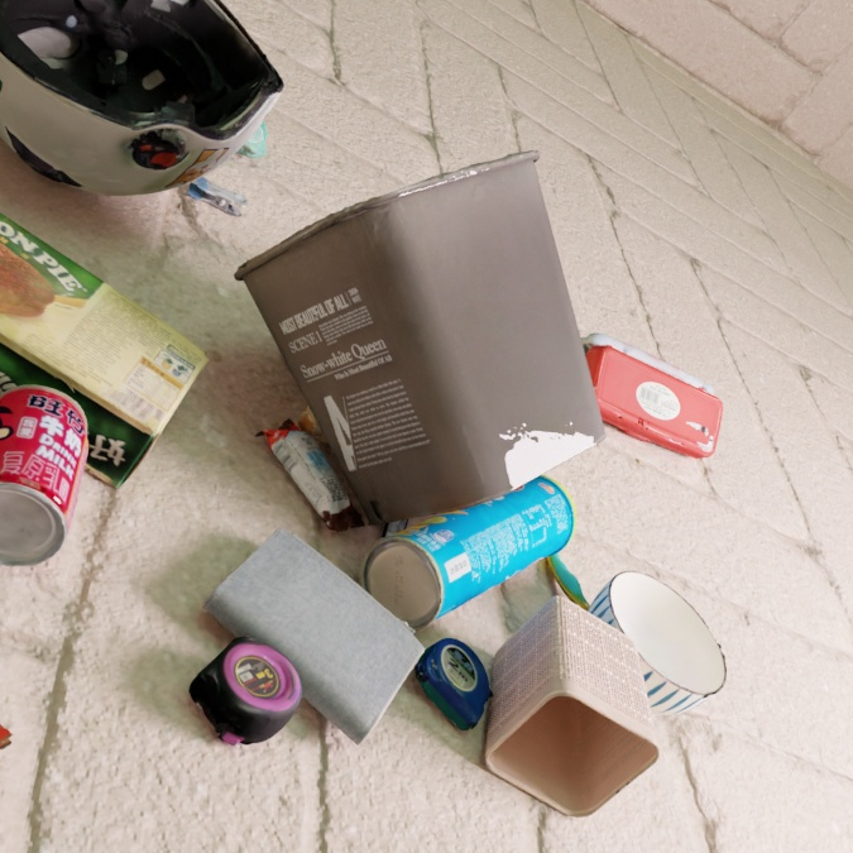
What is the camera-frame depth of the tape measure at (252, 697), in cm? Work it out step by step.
Opposite edges: (214, 732), (289, 660)
Real size across the line of sight ≈ 6.1 cm
Size in the image = √((289 − 214)² + (732 − 660)²) = 104 px
Focal length ≈ 1160 px
Depth = focal length × real size ÷ size in the image = 1160 × 6.1 ÷ 104 = 68.0 cm
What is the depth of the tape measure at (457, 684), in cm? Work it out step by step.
Opposite edges: (425, 649), (483, 715)
Real size across the line of sight ≈ 6.0 cm
Size in the image = √((483 − 425)² + (715 − 649)²) = 88 px
Depth = focal length × real size ÷ size in the image = 1160 × 6.0 ÷ 88 = 79.1 cm
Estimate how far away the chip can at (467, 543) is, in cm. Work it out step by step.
Opposite edges: (373, 596), (566, 492)
Real size across the line of sight ≈ 16.7 cm
Size in the image = √((566 − 373)² + (596 − 492)²) = 219 px
Depth = focal length × real size ÷ size in the image = 1160 × 16.7 ÷ 219 = 88.5 cm
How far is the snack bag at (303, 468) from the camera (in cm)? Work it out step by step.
Opposite edges: (278, 425), (356, 527)
Real size across the line of sight ≈ 9.6 cm
Size in the image = √((356 − 278)² + (527 − 425)²) = 128 px
Depth = focal length × real size ÷ size in the image = 1160 × 9.6 ÷ 128 = 87.0 cm
